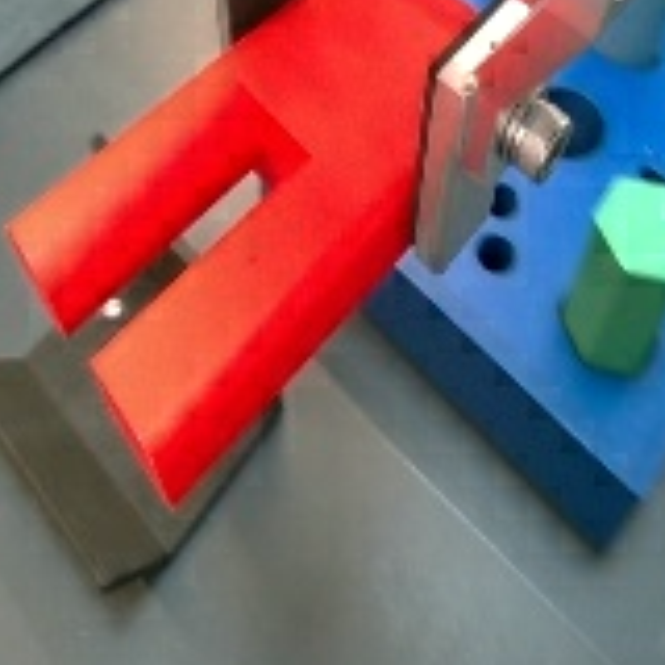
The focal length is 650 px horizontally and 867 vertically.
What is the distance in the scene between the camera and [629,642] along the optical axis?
28.9 cm

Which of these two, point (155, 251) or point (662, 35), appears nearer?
point (155, 251)

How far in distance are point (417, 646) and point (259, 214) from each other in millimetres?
209

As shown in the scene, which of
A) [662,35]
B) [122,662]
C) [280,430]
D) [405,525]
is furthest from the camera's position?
[662,35]

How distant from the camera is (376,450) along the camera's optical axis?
12.82 inches

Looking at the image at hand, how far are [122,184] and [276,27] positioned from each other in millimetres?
46

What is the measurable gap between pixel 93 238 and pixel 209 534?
201 mm

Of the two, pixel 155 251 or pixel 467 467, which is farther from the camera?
pixel 467 467

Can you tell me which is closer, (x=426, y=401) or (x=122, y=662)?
(x=122, y=662)

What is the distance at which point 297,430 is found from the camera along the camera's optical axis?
1.085ft

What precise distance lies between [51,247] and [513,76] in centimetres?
8.9

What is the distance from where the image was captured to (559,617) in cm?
29.3

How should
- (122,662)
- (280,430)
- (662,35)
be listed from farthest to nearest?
(662,35) > (280,430) > (122,662)

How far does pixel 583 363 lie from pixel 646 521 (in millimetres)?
70

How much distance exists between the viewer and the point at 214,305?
115 mm

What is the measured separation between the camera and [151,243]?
0.14 meters

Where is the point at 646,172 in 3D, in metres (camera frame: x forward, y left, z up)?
(0.334, -0.162, 0.062)

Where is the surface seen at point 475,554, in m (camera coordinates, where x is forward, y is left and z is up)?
(0.304, -0.065, -0.075)

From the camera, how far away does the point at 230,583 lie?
30.0 centimetres

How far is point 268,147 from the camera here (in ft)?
0.46

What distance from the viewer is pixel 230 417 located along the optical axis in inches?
4.45

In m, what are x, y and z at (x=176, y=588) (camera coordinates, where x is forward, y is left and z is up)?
(0.299, 0.070, -0.086)

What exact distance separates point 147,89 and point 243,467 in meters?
0.23
